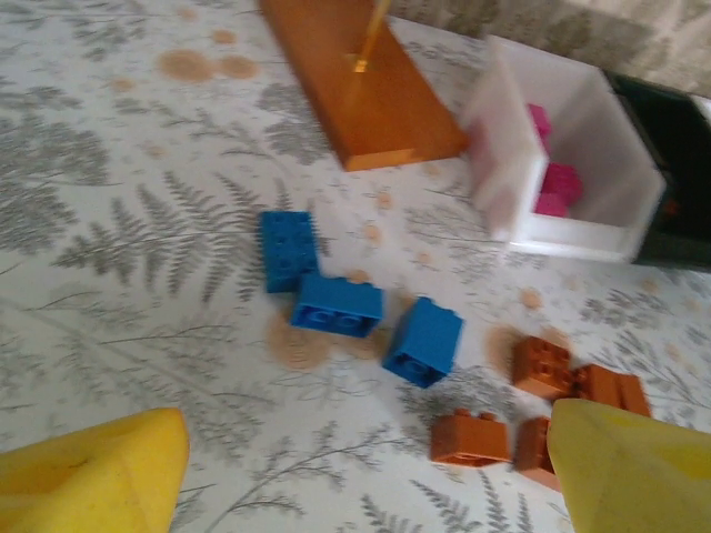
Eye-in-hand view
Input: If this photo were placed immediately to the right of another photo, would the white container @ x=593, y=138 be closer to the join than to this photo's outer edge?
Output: no
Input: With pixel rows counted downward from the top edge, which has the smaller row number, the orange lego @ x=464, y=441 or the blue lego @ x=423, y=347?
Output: the blue lego
